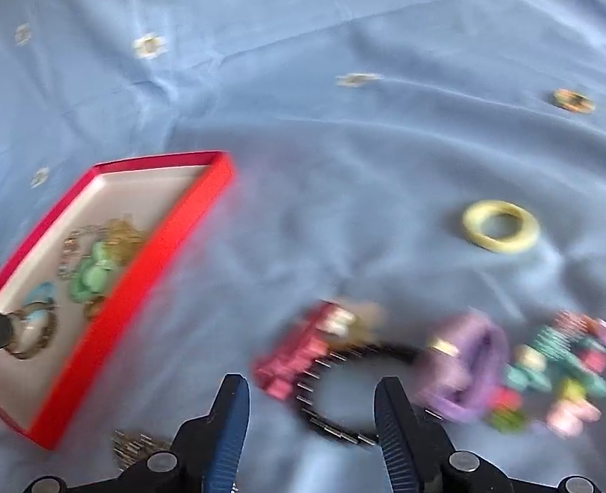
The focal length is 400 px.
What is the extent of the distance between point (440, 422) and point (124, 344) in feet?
0.667

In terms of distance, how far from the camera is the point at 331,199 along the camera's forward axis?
0.281 m

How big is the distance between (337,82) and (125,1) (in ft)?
1.256

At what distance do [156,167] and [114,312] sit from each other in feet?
0.657

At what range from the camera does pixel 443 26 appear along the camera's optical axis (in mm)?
393

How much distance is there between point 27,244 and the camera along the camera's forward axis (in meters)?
0.366

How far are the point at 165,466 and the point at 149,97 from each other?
57.9cm

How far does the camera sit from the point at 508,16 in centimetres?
35.9

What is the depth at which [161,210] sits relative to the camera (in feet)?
1.173

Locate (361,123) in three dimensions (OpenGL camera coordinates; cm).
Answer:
(4.8, 10.2, -32.2)

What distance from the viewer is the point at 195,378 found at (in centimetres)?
20.3

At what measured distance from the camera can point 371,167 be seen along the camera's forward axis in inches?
11.28

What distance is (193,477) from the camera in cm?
7.0

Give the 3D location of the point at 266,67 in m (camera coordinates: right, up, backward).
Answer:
(-0.048, 0.235, -0.486)

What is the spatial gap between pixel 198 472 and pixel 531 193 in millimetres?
223

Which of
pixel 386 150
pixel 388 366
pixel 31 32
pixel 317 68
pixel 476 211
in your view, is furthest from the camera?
pixel 31 32

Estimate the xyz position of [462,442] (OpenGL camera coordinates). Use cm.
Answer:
(6.1, -7.4, -13.2)

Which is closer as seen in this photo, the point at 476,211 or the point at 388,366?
the point at 388,366

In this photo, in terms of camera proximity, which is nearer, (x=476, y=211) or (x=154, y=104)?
(x=476, y=211)

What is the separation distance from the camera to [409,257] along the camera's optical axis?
0.219m

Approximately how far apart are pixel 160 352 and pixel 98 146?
1.573 ft

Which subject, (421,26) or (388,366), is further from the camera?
(421,26)

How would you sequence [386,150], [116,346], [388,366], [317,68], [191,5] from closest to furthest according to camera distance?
1. [388,366]
2. [116,346]
3. [386,150]
4. [317,68]
5. [191,5]
